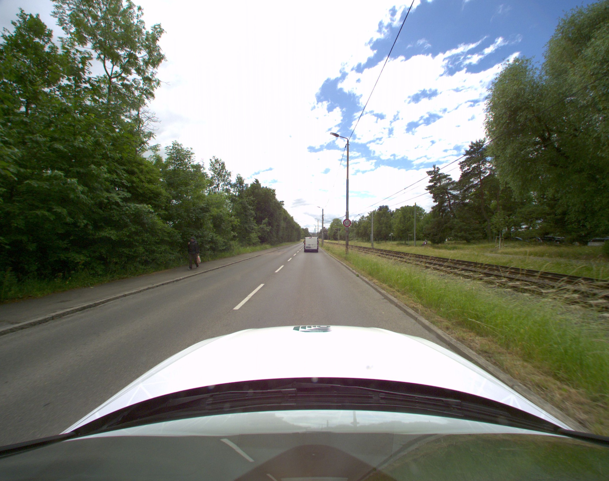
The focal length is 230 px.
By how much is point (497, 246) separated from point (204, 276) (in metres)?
32.2

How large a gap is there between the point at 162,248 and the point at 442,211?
138 feet

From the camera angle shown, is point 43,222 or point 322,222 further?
point 322,222

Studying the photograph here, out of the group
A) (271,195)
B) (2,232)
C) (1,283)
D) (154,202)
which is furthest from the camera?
(271,195)

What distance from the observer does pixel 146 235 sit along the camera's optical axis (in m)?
9.30

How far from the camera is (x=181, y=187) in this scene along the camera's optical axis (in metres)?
12.5

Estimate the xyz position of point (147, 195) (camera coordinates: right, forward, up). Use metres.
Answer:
(-7.31, 10.37, 1.95)

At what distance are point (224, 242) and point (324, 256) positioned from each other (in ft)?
30.1

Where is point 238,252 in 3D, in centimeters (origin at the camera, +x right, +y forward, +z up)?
(-698, 2254, -135)

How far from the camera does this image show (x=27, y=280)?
6.40 m

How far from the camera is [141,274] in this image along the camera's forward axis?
973 centimetres

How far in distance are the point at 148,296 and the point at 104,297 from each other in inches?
40.6

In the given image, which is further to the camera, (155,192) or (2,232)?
(155,192)

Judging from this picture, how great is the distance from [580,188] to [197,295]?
2526 cm

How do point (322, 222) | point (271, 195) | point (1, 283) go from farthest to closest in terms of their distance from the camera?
point (322, 222) > point (271, 195) > point (1, 283)

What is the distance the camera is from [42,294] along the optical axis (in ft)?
19.7

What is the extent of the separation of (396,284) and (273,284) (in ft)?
13.1

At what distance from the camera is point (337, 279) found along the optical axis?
8.96 metres

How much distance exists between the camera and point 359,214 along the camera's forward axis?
52.0 meters

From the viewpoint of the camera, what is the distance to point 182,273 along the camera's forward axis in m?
10.8

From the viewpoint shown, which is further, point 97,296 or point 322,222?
point 322,222

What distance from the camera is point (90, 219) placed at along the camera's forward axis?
7.75 m

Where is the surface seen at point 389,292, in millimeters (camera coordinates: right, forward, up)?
(2192, 6172, -1438)
